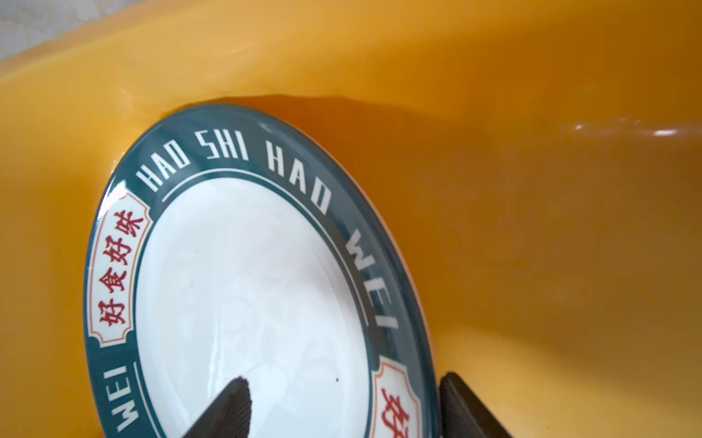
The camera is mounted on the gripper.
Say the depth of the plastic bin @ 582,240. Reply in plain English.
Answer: The scene depth at the plastic bin @ 582,240 is 99 millimeters.
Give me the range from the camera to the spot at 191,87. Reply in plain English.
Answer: The camera is separated from the spot at 191,87 by 115 millimeters.
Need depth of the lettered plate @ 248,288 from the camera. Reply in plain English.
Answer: Relative to the camera, the lettered plate @ 248,288 sits at a depth of 140 millimeters.
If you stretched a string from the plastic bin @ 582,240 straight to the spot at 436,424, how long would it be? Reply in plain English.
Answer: The vector from the plastic bin @ 582,240 to the spot at 436,424 has a length of 69 millimeters.
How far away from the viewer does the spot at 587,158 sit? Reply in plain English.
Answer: The distance from the camera to the spot at 587,158 is 97 millimeters.
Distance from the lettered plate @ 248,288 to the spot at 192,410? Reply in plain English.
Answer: The lettered plate @ 248,288 lies at a distance from the spot at 192,410 of about 77 millimeters.
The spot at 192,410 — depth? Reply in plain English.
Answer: In camera coordinates, the spot at 192,410 has a depth of 160 millimeters.
